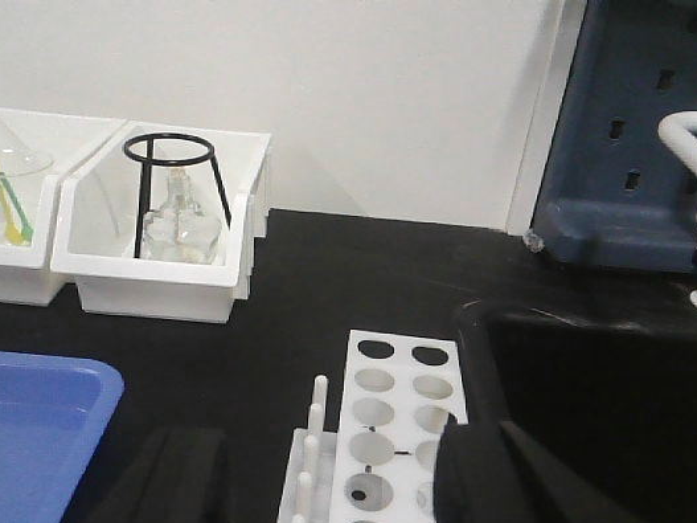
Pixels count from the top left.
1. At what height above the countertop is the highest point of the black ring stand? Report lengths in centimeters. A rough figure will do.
13 centimetres
